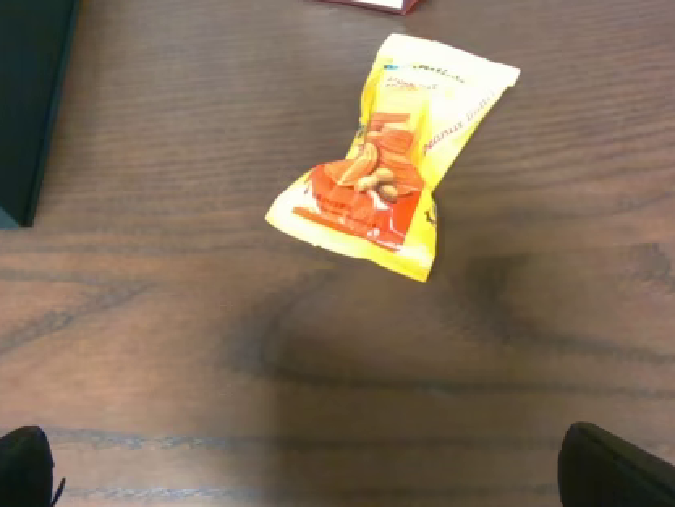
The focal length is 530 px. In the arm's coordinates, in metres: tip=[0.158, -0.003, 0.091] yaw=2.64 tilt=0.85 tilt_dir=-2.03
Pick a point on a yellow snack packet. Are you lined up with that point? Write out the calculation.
Yellow snack packet: pixel (355, 208)
Going straight down, the gripper lands at: (312, 488)
Offset right in the picture ~ 0.018 m
Offset up in the picture ~ 0.096 m
Picture right, in the arm's axes = (cos(yaw), sin(yaw)) = (cos(2.64), sin(2.64)) = (-0.877, 0.481)
Picture up, in the arm's axes = (-sin(yaw), cos(yaw)) = (-0.481, -0.877)
Move = offset right * picture right + offset up * picture up = 0.018 * (-0.877, 0.481) + 0.096 * (-0.481, -0.877) = (-0.062, -0.076) m
Goal = tip + move = (0.158, -0.003) + (-0.062, -0.076) = (0.096, -0.079) m
Length of the move = sqrt((-0.062)**2 + (-0.076)**2) = 0.098 m
Lined up (within 0.02 m)? 0.098 >= 0.02, so no
